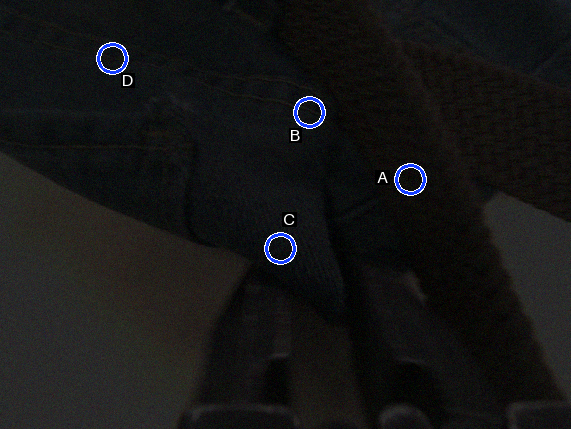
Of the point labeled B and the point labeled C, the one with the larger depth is the point labeled B.
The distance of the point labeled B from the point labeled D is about 6cm.
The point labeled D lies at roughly 11cm from the camera.
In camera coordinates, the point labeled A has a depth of 8cm.
